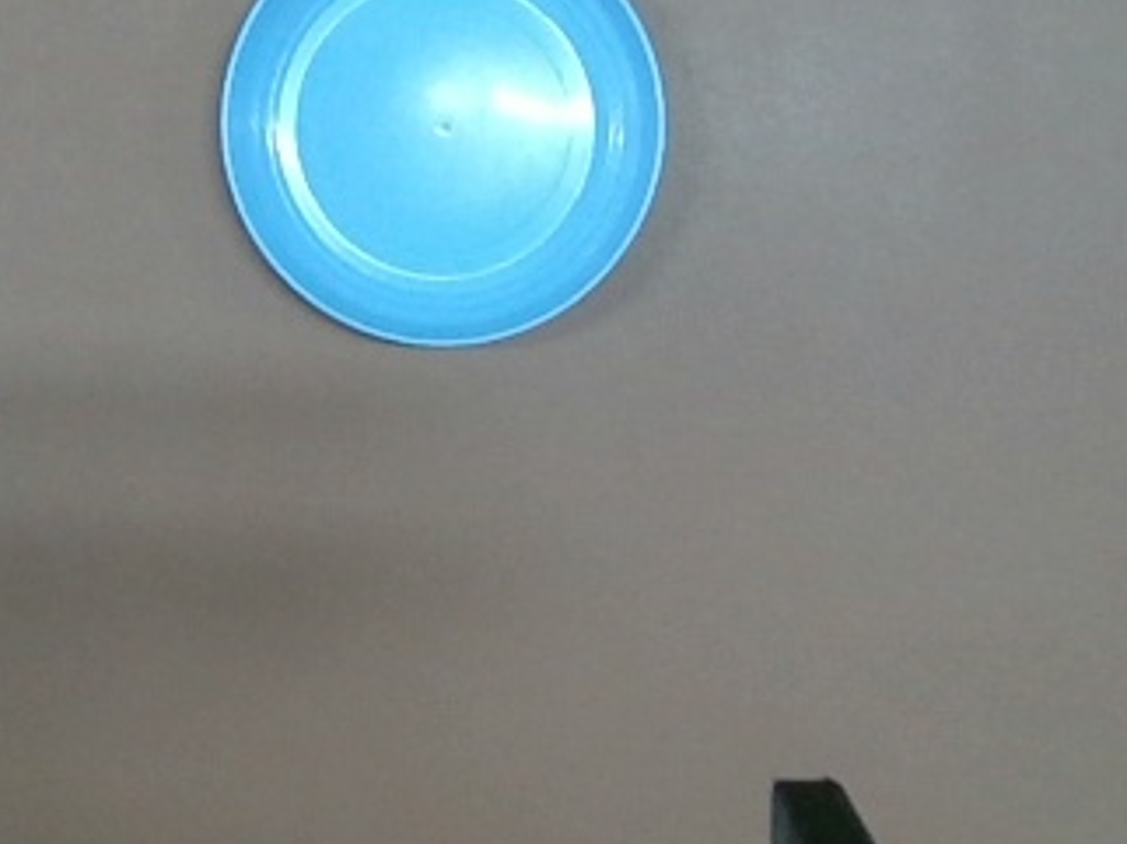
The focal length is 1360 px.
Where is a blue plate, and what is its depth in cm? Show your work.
Pixel: (446, 127)
Edge pixels: (225, 124), (663, 124)
Span in pixels = 663 - 225 = 438 px
Physical span: about 19.6 cm
Distance from the camera = focal length * physical span / span in pixels = 1360 * 19.6 / 438 = 60.9 cm
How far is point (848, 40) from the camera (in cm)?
62.2
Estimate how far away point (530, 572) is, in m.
0.642
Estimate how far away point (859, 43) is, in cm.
62.2
